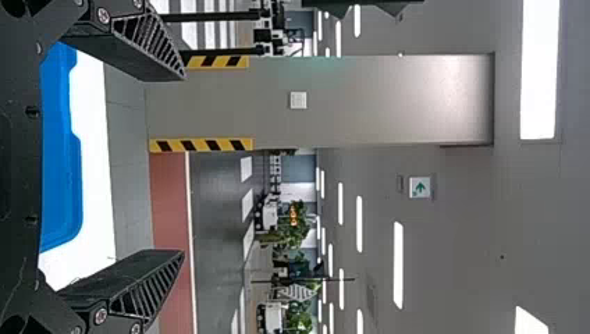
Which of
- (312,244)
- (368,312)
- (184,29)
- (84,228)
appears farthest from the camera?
(312,244)

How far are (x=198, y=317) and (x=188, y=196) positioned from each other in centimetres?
146.2

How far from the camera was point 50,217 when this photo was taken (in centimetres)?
33.3

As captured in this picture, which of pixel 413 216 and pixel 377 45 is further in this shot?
pixel 377 45

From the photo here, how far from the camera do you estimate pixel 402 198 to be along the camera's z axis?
4.281 metres

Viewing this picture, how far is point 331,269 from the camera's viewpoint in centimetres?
823.6

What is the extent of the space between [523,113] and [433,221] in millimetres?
1671

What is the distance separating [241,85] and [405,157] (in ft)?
8.898

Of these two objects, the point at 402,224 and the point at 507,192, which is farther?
the point at 402,224

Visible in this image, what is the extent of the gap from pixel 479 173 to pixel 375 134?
1020 mm

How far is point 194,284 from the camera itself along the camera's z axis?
11.348 ft

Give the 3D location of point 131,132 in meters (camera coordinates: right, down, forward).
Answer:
(-1.134, -0.229, 2.073)

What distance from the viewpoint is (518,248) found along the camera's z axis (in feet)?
6.968

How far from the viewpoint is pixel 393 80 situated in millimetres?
2314

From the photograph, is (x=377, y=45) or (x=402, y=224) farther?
(x=377, y=45)

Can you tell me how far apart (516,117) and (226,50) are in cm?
229.8

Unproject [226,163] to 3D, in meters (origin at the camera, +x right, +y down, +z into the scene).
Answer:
(-1.218, -0.042, 5.304)

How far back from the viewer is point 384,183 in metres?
5.065

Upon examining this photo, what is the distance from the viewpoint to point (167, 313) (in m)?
2.704

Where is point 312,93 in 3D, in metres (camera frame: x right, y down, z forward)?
(0.130, -0.552, 2.309)

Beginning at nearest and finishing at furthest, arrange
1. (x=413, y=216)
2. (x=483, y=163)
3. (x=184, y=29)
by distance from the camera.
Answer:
(x=483, y=163), (x=184, y=29), (x=413, y=216)

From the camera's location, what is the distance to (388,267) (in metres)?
4.896

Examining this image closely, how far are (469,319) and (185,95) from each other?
3150 mm
